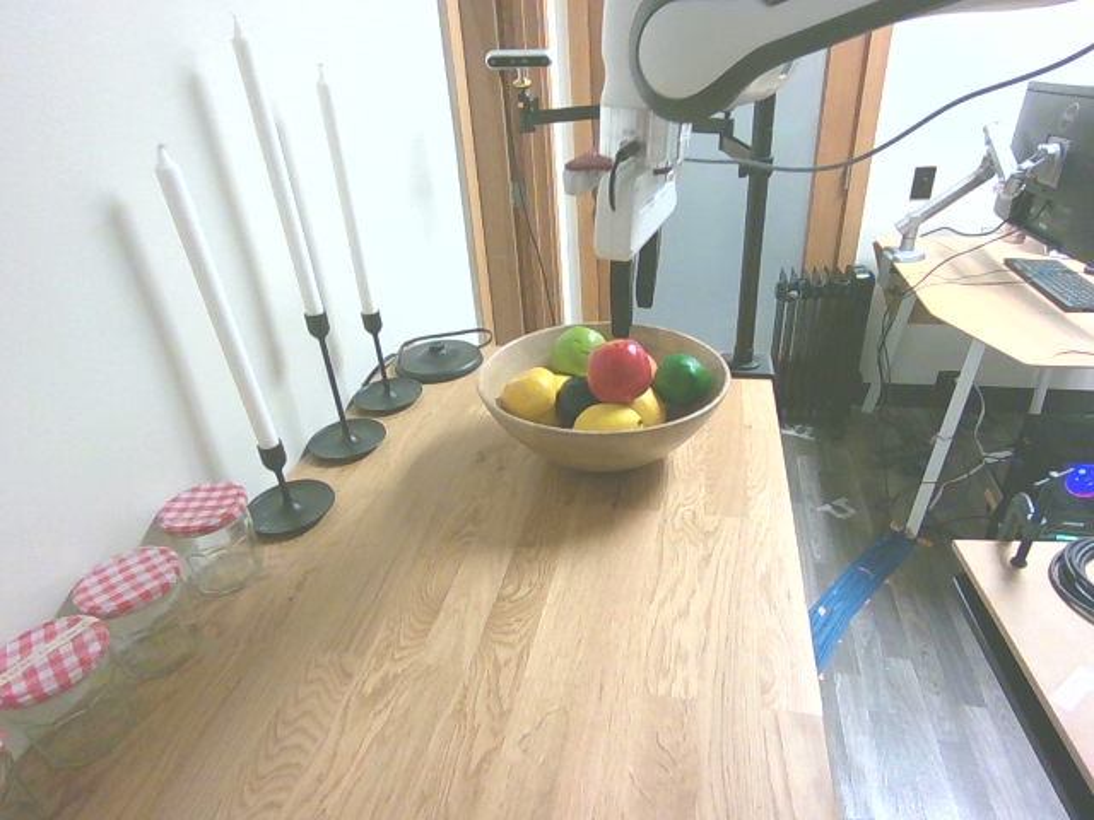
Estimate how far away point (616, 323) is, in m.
0.711
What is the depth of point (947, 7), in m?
0.422
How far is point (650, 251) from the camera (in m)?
0.752
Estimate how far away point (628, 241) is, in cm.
61.1
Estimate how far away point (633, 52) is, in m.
0.502
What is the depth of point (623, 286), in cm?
67.9
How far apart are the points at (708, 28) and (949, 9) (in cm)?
14.8
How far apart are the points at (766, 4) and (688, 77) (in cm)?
6.5
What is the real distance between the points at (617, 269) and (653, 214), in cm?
6.9
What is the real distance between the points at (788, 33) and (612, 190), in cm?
18.4
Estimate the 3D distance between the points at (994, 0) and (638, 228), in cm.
29.8
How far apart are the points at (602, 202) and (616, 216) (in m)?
0.017
